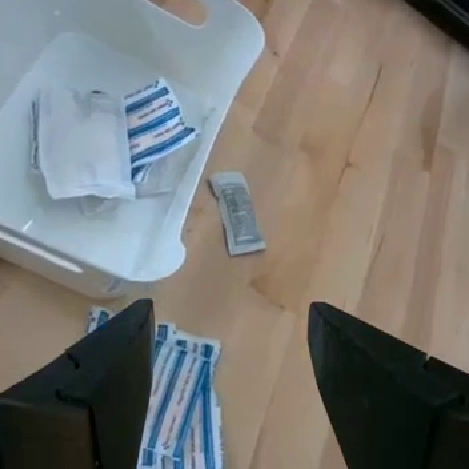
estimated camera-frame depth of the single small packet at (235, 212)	312 millimeters
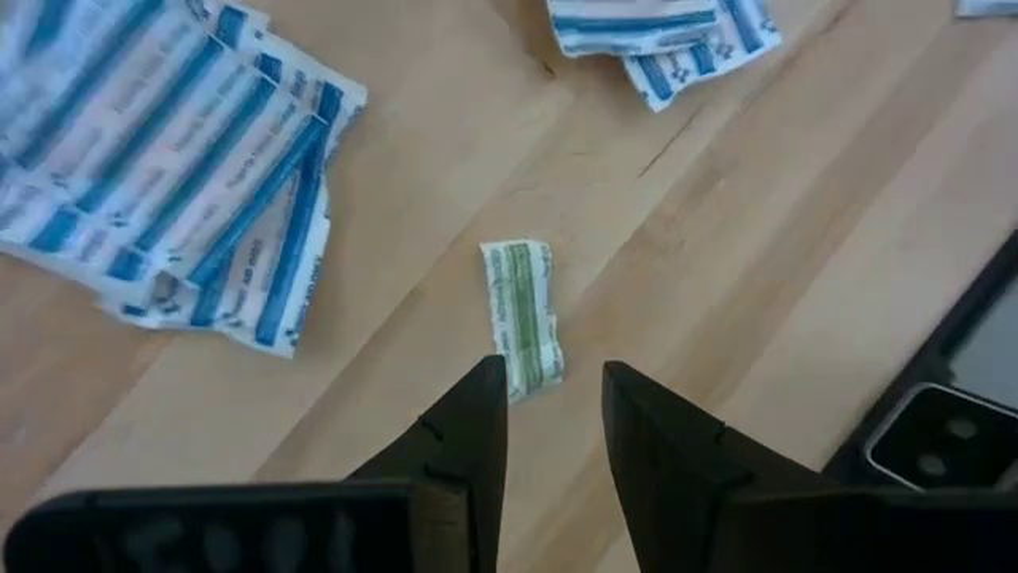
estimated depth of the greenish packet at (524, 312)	174 millimeters
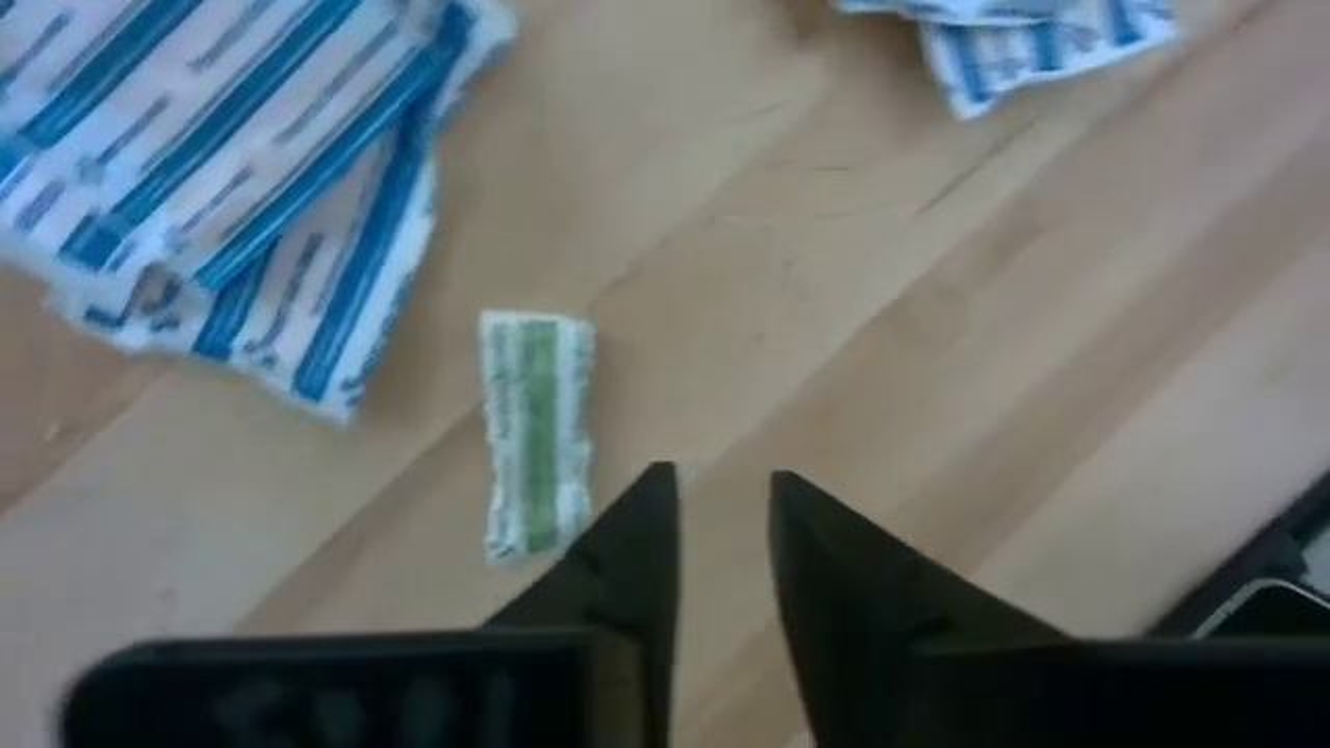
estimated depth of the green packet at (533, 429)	141 millimeters
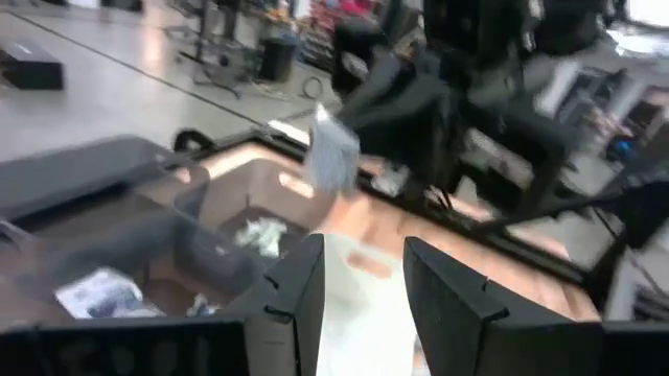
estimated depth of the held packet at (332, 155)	180 millimeters
